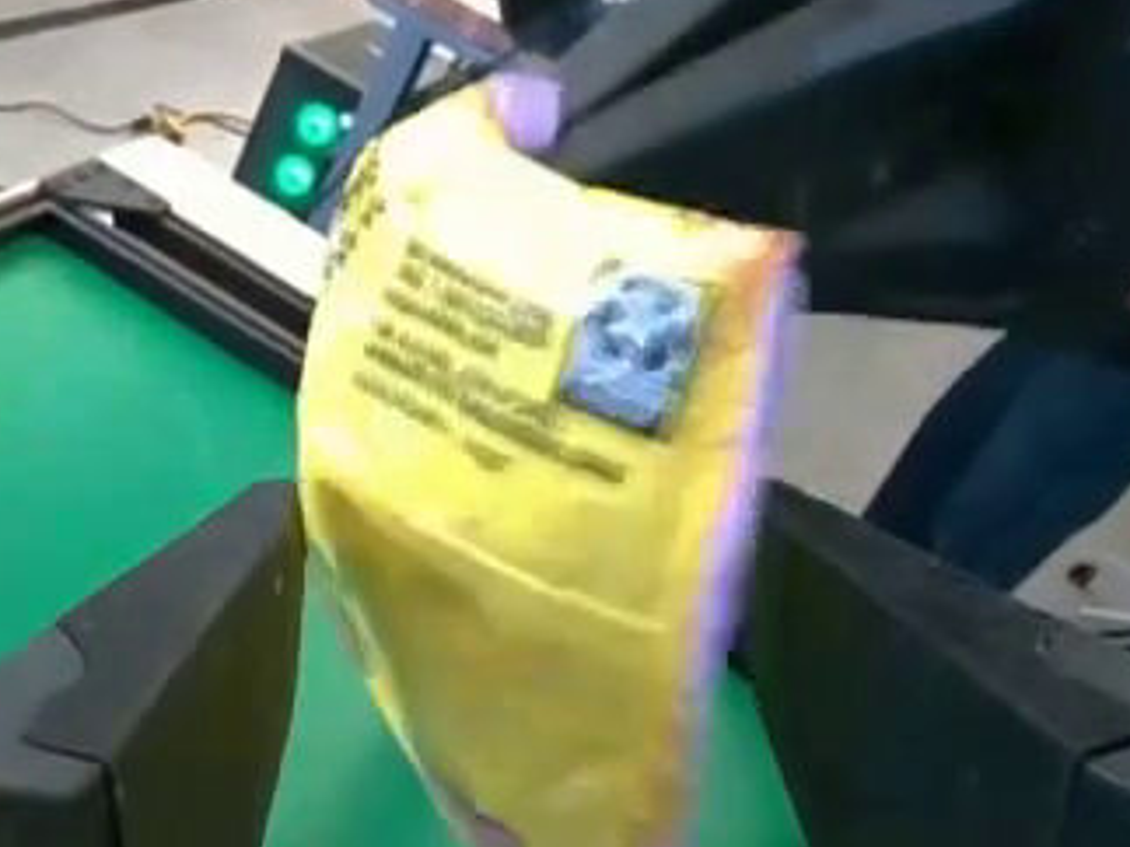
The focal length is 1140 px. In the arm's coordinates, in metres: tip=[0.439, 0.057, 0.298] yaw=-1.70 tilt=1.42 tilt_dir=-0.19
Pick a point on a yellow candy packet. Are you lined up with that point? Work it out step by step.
Yellow candy packet: at (544, 435)
Where the gripper would land if it went straight down: (532, 536)
Gap right in the image: about -0.007 m
Gap up in the image: about -0.009 m (measured in the arm's xy plane; from this camera angle, the point appears above the landing spot)
Image right, in the arm's axes = (cos(yaw), sin(yaw)) = (cos(-1.70), sin(-1.70)) = (-0.129, -0.992)
Image up, in the arm's axes = (-sin(yaw), cos(yaw)) = (0.992, -0.129)
Move = gap right * image right + gap up * image up = -0.007 * (-0.129, -0.992) + (-0.009) * (0.992, -0.129) = (-0.008, 0.008) m
Target = tip + move = (0.439, 0.057) + (-0.008, 0.008) = (0.431, 0.065) m
Length of the move = sqrt((-0.008)^2 + 0.008^2) = 0.011 m
Lined up (within 0.02 m)? 0.011 < 0.02, so yes
